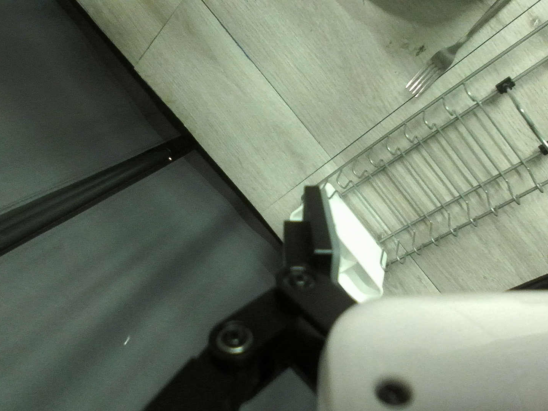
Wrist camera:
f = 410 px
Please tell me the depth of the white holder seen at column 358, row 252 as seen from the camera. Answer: 54.0 centimetres.
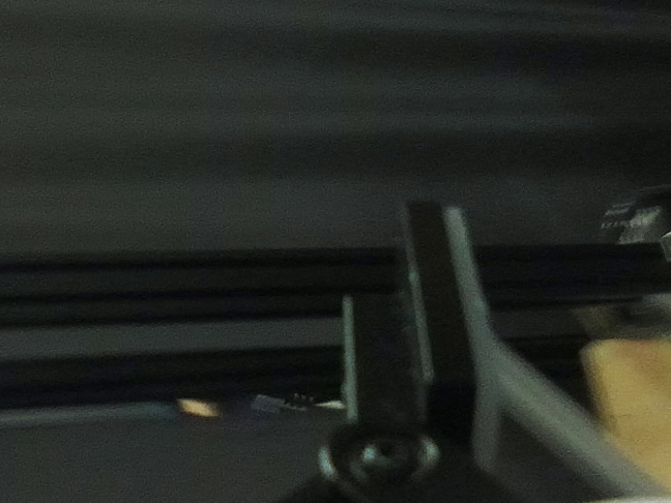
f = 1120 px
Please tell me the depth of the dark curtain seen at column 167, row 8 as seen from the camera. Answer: 123.4 centimetres.
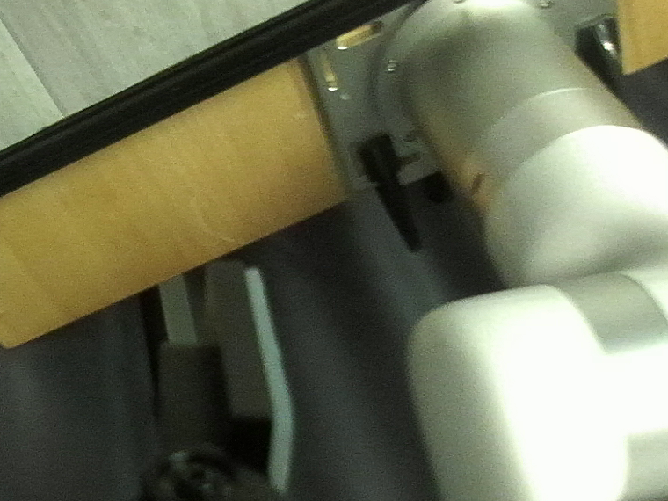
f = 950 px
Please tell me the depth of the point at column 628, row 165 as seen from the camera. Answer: 46.6 centimetres.
